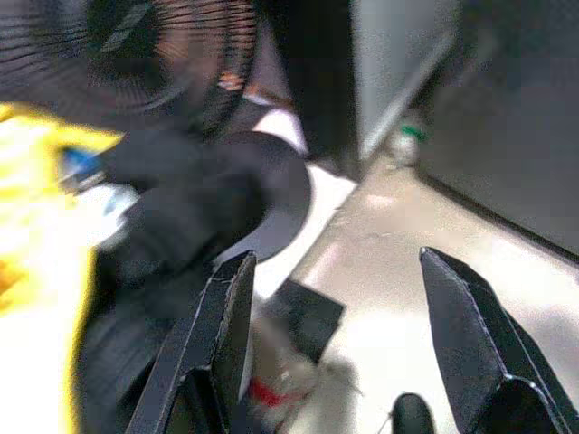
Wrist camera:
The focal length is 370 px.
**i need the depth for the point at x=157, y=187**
21.7 cm

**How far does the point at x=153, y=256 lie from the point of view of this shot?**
19.9 cm

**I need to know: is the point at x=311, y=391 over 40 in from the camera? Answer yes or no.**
No

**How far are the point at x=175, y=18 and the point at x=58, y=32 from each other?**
13.5 cm

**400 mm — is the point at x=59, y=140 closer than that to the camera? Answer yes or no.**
Yes

